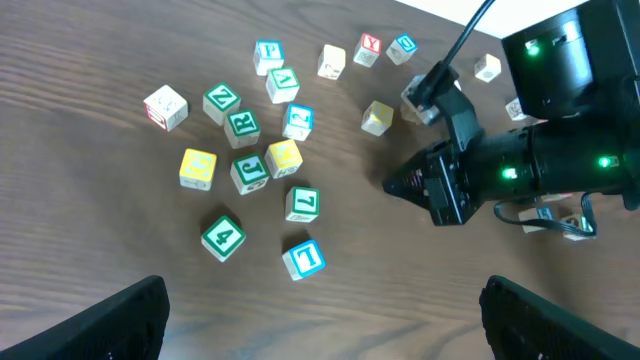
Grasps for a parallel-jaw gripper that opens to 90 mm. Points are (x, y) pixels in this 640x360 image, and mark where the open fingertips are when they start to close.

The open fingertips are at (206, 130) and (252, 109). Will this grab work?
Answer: Yes

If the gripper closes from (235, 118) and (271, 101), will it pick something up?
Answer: No

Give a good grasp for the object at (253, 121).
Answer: [[225, 147], [262, 130]]

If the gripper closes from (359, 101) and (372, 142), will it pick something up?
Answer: Yes

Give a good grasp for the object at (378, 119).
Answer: [[355, 114], [390, 129]]

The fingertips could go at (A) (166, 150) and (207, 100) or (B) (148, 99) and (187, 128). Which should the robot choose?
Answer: B

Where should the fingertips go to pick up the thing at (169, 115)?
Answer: [[145, 140], [187, 89]]

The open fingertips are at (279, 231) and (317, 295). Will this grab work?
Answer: Yes

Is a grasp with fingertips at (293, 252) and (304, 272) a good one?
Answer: No

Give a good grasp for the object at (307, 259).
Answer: [[291, 241], [310, 281]]

